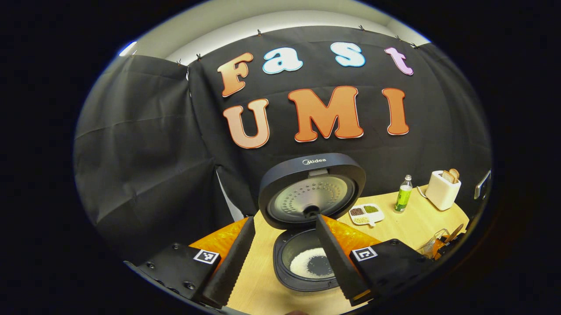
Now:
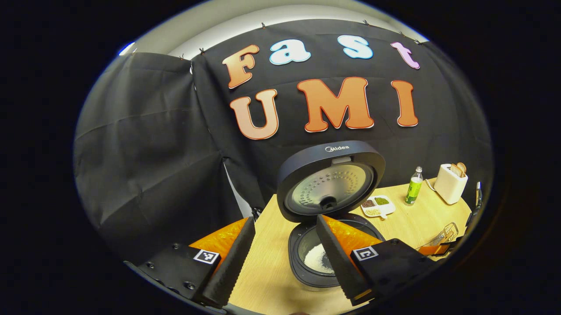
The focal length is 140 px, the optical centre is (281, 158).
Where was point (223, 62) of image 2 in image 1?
[218, 69]
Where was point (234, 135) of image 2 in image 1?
[226, 144]
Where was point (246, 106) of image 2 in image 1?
[239, 115]
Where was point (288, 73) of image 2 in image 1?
[280, 82]
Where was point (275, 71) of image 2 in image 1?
[268, 81]
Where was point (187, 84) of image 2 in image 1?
[182, 91]
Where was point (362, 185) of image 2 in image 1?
[344, 195]
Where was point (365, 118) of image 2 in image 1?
[355, 127]
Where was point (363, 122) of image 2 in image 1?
[352, 132]
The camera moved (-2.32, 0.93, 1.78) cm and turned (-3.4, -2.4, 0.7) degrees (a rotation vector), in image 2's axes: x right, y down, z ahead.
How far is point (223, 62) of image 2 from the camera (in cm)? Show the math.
Match in image 1: (218, 69)
Lens distortion: too large to triangulate
Depth by eye ≈ 73.0 cm
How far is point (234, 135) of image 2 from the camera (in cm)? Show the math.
Match in image 1: (226, 144)
Lens distortion: small
Corrected for the turn = (226, 144) rotated by (3.4, 2.4, -0.7) degrees = (232, 136)
Parallax in x = 232 − 234 = -2 px, too small to triangulate
Depth by eye ≈ 97.7 cm
